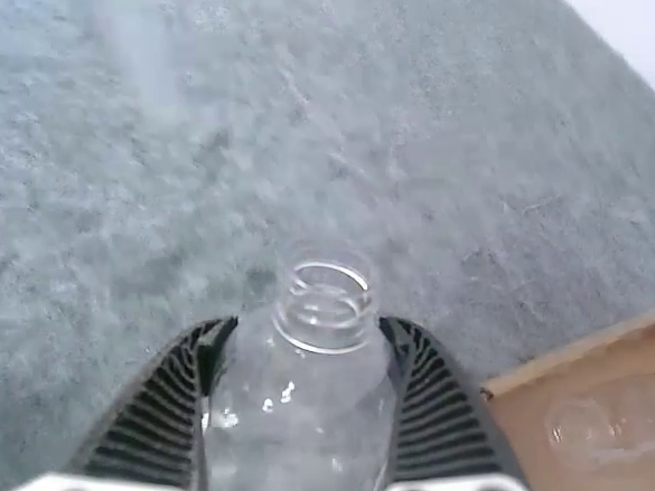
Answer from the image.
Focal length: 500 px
* **the surface at [445, 5] depth:** 0.391 m.
* **measured depth of the surface at [490, 128]:** 0.352 m.
* **the surface at [342, 37] depth value:** 0.358 m.
* **the surface at [309, 82] range from camera:** 0.335 m.
* **camera-to-surface at [518, 215] distance:** 0.326 m.
* **the surface at [522, 91] camera distance:** 0.373 m.
* **depth reading for the surface at [273, 78]:** 0.331 m.
